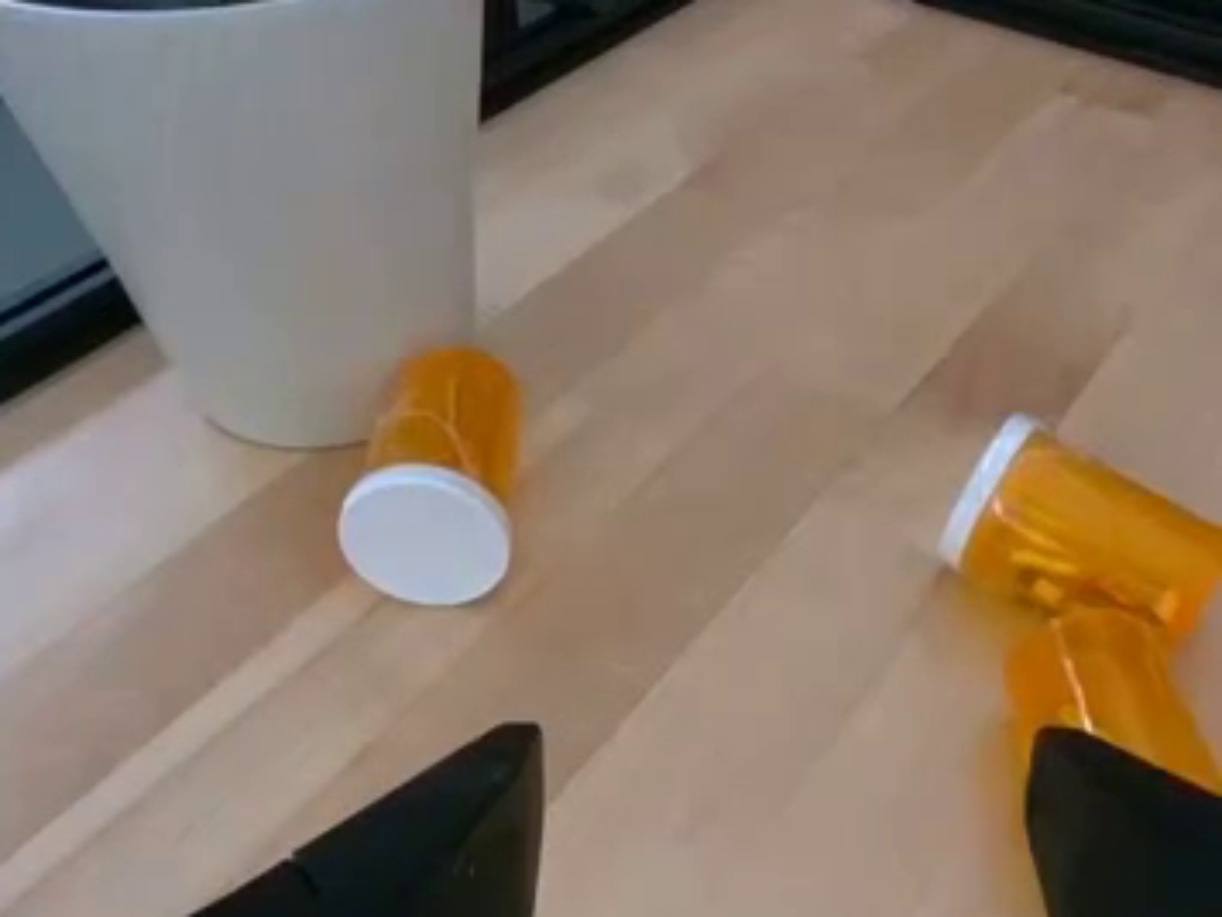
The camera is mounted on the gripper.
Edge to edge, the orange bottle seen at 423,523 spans 3.9 centimeters.
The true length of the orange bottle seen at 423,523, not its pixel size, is 7.4 centimeters.
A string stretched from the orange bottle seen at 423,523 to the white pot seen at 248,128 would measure 10.3 centimeters.
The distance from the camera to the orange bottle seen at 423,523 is 29.2 centimeters.
